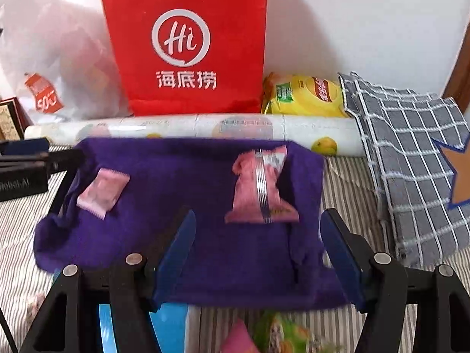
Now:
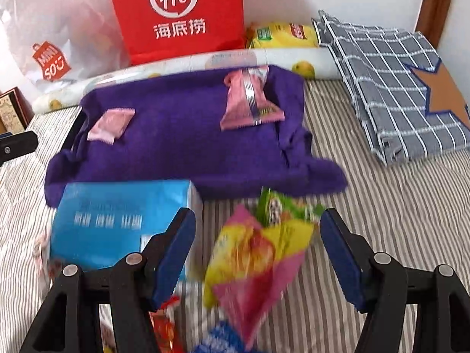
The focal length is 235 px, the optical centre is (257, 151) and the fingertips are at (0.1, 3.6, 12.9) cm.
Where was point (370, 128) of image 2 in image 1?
[389, 232]
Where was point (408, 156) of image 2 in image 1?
[422, 265]
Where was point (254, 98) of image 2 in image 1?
[266, 196]
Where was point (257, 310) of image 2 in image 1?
out of view
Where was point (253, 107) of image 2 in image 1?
[264, 205]
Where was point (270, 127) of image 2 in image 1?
[281, 228]
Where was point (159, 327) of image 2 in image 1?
out of view
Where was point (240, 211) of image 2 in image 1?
[239, 330]
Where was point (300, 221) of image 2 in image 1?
out of view
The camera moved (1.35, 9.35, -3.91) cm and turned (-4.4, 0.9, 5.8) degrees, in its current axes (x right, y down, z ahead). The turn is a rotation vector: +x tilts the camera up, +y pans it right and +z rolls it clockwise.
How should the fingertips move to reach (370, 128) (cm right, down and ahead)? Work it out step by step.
Match in image 1: (389, 232)
Lens distortion: too large to triangulate
Estimated depth ≈ 29.4 cm
Right of the camera ≈ 15.4 cm
Down from the camera ≈ -3.2 cm
Offset = (right, down, depth) - fingertips = (15.4, -3.2, 29.4) - (0.1, 3.6, 12.9) = (15.3, -6.8, 16.5) cm
Would the fingertips close on that exact spot? no
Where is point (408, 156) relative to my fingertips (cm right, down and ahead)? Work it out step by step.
Match in image 1: (422, 265)
Lens distortion: too large to triangulate
Estimated depth ≈ 25.6 cm
Right of the camera ≈ 19.2 cm
Down from the camera ≈ 0.6 cm
Offset = (right, down, depth) - fingertips = (19.2, 0.6, 25.6) - (0.1, 3.6, 12.9) = (19.1, -3.0, 12.7) cm
Would the fingertips close on that exact spot? no
